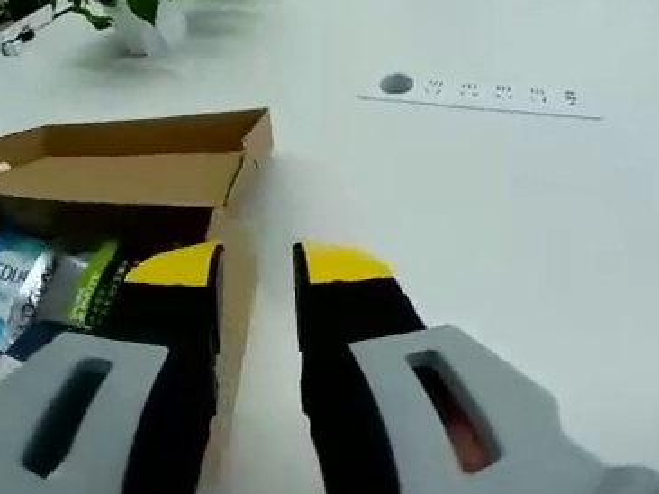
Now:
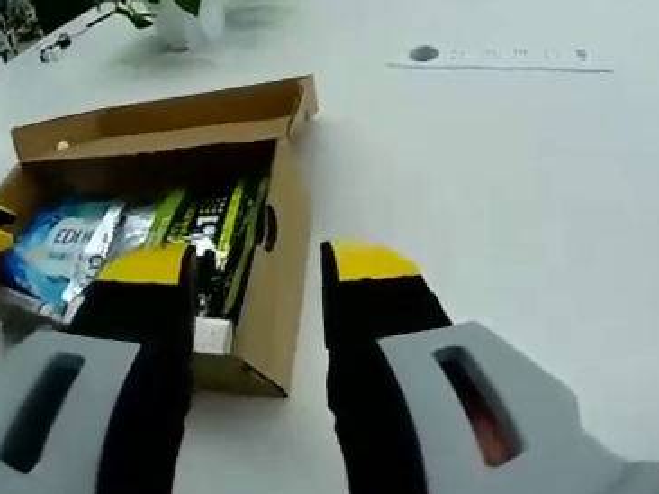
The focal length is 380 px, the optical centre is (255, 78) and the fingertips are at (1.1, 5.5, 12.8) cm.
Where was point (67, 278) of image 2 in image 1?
[3, 321]
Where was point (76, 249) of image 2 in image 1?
[11, 289]
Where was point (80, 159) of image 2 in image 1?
[17, 189]
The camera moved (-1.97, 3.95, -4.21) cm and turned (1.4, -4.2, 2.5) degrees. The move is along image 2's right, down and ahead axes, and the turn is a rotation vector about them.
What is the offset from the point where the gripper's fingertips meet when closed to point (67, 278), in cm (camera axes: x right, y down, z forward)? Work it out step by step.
Match in image 1: (3, 321)
Lens distortion: too large to triangulate
Depth ~ 26.3 cm
Right of the camera ~ -16.1 cm
Down from the camera ~ 17.1 cm
Offset = (right, down, depth) - fingertips = (-16.1, 17.1, 26.3) - (1.1, 5.5, 12.8) = (-17.2, 11.6, 13.5) cm
Between the fingers? no
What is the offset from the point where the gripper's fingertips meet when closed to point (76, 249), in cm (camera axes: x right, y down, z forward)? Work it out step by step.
Match in image 1: (11, 289)
Lens distortion: too large to triangulate
Depth ~ 28.8 cm
Right of the camera ~ -16.0 cm
Down from the camera ~ 15.4 cm
Offset = (right, down, depth) - fingertips = (-16.0, 15.4, 28.8) - (1.1, 5.5, 12.8) = (-17.1, 9.9, 16.0) cm
Between the fingers? no
